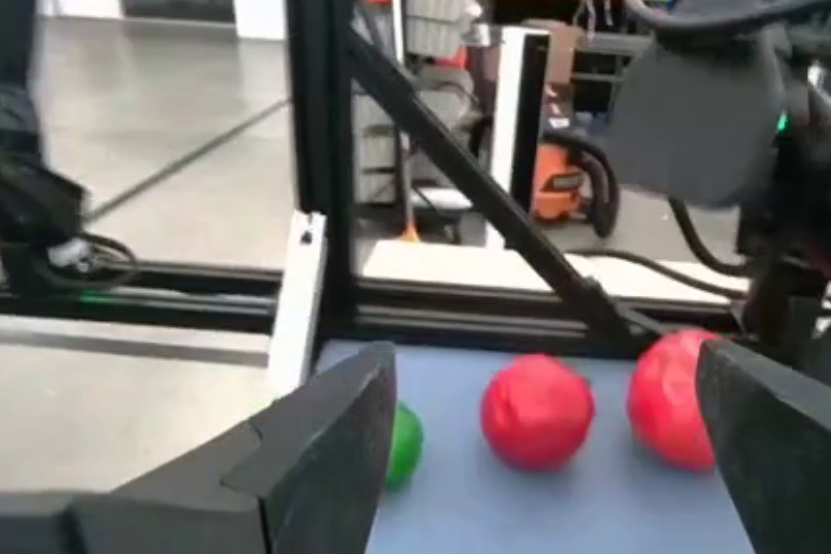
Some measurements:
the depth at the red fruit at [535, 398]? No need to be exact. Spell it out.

Fourteen inches.

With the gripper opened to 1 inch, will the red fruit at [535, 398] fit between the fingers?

No.

